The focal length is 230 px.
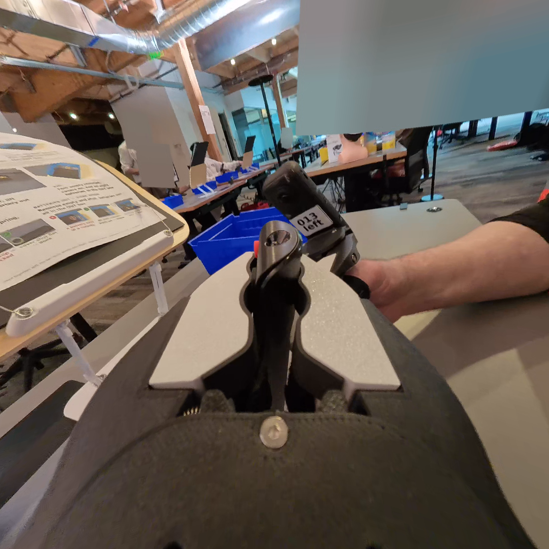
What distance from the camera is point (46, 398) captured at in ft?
1.21

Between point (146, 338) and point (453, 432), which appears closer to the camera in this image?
point (453, 432)

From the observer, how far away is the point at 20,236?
26.5 cm

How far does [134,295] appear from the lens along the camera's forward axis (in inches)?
99.04

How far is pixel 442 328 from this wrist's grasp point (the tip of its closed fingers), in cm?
27.6

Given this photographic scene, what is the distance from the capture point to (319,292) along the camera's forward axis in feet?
0.31

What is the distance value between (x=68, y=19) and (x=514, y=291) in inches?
172.07

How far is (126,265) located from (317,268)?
284 mm

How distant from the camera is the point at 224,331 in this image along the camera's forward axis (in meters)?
0.08

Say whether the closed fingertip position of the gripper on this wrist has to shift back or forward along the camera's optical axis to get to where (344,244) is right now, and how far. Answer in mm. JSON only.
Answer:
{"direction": "forward", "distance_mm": 64}

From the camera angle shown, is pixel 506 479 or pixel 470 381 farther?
pixel 470 381

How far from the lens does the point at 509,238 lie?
265 mm

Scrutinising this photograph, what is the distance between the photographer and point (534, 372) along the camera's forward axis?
0.23 m

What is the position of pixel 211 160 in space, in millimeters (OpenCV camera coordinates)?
(-866, -1575, 3177)

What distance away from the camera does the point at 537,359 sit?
0.24m

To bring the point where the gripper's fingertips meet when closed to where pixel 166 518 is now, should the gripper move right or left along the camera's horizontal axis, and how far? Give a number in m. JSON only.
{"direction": "left", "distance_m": 0.019}

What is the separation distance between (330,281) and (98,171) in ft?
1.54

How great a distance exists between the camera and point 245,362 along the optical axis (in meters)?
0.07

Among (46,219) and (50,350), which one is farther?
(50,350)

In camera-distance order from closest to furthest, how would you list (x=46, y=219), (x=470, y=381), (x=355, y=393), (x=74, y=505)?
(x=74, y=505) → (x=355, y=393) → (x=470, y=381) → (x=46, y=219)

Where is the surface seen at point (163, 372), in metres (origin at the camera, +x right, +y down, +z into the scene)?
(-0.031, 0.028, 0.065)

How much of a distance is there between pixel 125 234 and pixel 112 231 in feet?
0.05

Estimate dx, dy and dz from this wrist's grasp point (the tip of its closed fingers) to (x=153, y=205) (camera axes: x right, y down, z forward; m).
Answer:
(-0.217, -0.112, 0.268)

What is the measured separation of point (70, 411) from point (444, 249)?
547 mm

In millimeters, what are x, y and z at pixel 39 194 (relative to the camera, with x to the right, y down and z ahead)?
(-315, -108, 309)

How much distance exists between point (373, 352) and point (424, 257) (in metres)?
0.25

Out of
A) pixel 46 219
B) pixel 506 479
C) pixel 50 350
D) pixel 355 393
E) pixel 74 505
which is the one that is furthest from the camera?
pixel 50 350
